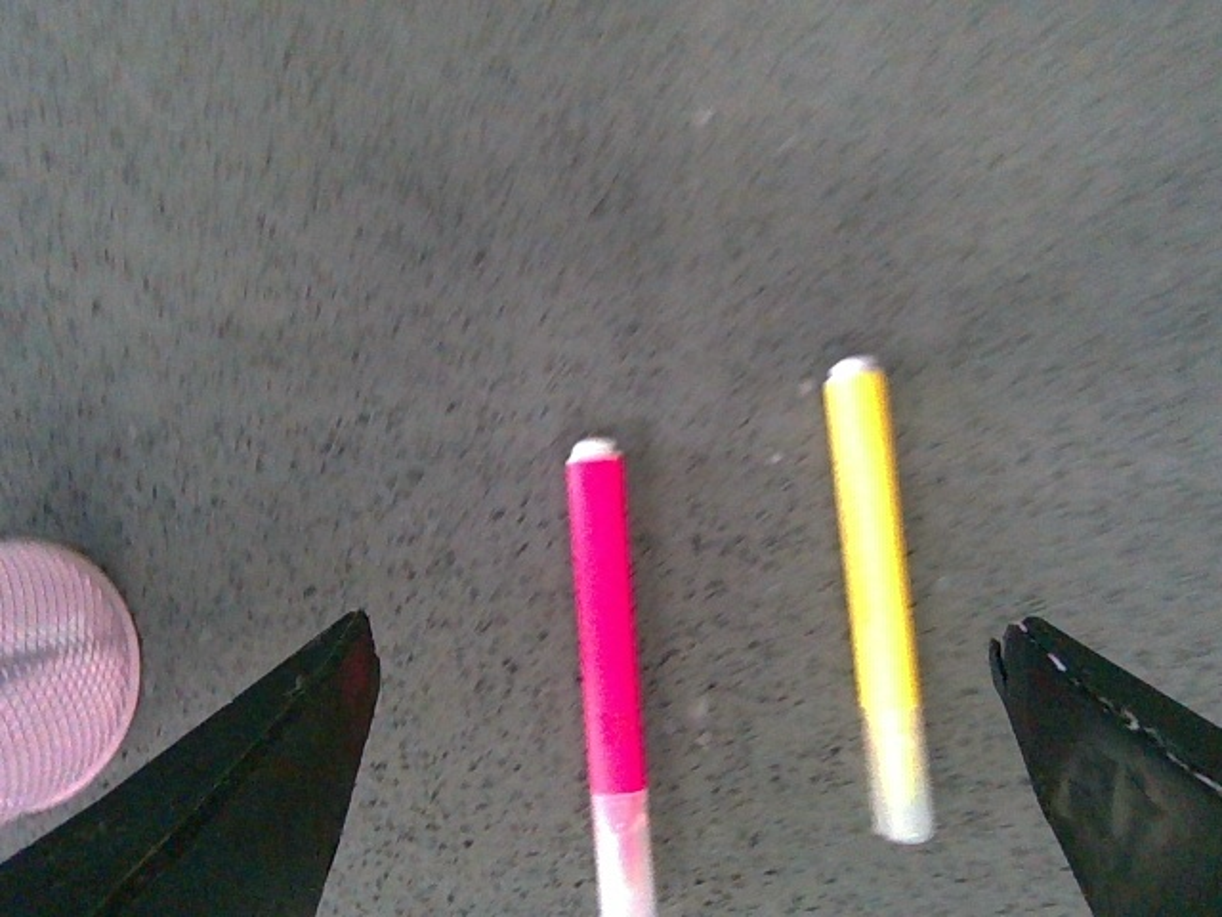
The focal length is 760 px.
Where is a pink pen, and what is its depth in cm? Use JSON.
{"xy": [596, 463], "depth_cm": 21.1}
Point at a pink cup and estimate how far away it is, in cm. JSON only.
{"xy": [69, 648], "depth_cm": 21.2}
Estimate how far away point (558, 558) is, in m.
0.222
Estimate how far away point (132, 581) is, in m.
0.230
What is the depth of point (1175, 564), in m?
0.211
